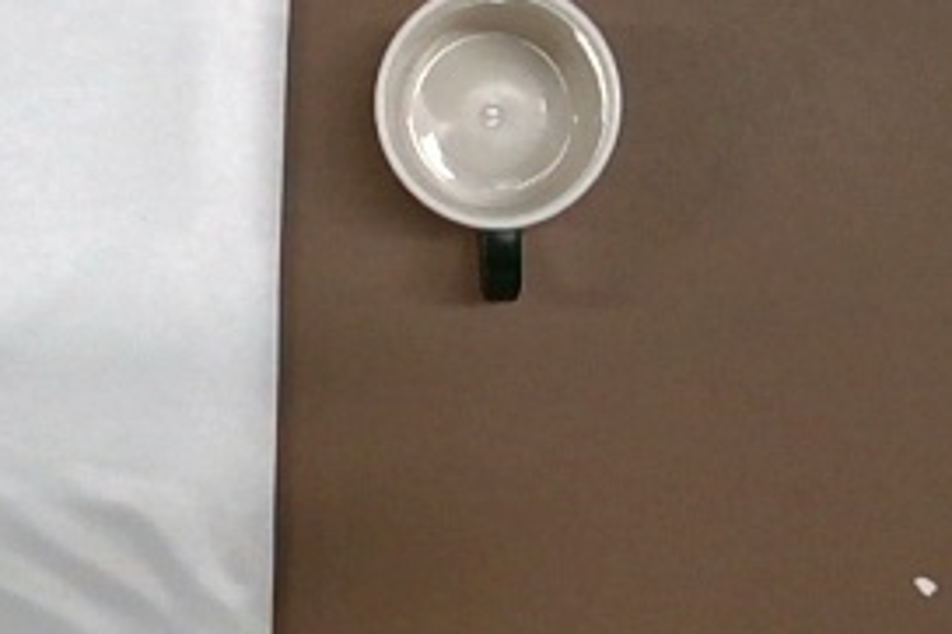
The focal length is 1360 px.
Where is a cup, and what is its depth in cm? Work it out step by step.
Position in the image: (498, 78)
Edges: (427, 6), (569, 201)
Size in the image = sqrt((569 - 427)**2 + (201 - 6)**2) = 241 px
Actual size ~ 10.1 cm
Depth = focal length * actual size / size in the image = 1360 * 10.1 / 241 = 57.0 cm
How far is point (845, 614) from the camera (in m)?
0.627
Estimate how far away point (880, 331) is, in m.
0.612
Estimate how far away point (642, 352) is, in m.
0.615
